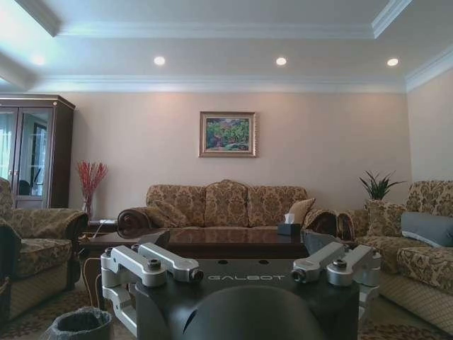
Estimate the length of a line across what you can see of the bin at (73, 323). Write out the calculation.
Real size: about 23.0 cm
Edge pixels: (52, 323), (110, 323)
Apparent size = 110 - 52 = 58 px
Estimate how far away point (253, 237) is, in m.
1.95
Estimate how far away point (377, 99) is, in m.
4.01
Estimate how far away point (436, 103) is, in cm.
346.7
